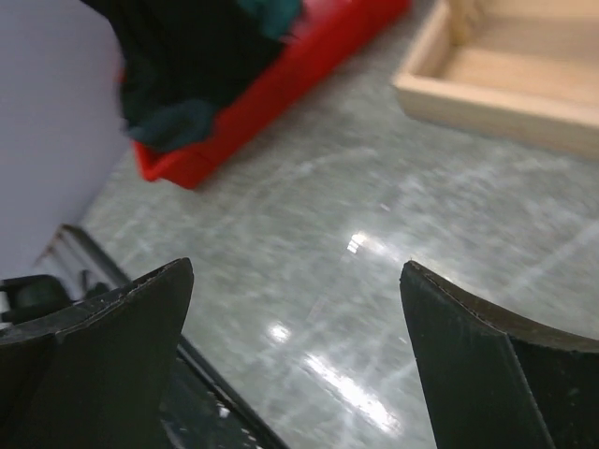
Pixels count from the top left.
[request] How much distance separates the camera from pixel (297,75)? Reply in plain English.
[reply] 18.5in or so.
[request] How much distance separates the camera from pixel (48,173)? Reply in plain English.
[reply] 24.9in or so.
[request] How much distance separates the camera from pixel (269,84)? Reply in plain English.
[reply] 17.9in or so.
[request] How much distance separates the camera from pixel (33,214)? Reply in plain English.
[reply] 25.3in or so.
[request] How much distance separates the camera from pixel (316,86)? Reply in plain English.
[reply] 19.9in or so.
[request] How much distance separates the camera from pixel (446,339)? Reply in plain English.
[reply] 3.8in or so.
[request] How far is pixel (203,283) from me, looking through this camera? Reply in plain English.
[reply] About 18.7in from the camera.
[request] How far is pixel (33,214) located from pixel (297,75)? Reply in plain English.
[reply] approx 20.9in
